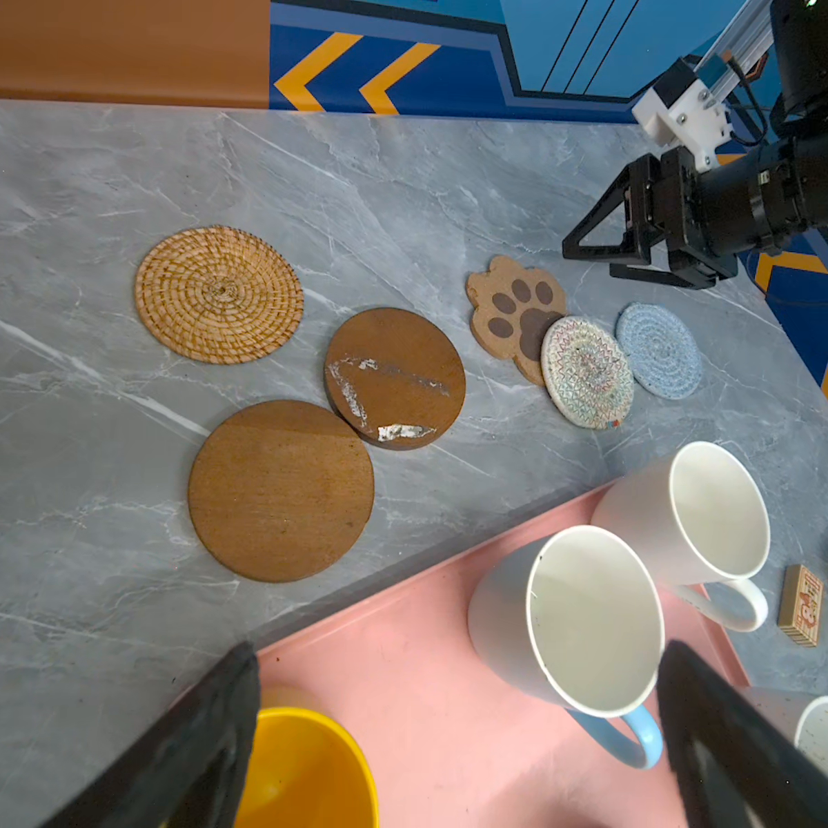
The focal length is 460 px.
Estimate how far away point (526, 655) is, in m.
0.223
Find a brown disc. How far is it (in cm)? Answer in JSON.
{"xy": [281, 484], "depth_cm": 29.3}
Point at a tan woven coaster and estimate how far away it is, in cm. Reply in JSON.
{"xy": [217, 286], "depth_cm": 33.3}
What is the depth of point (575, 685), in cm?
24.4
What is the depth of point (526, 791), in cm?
28.7
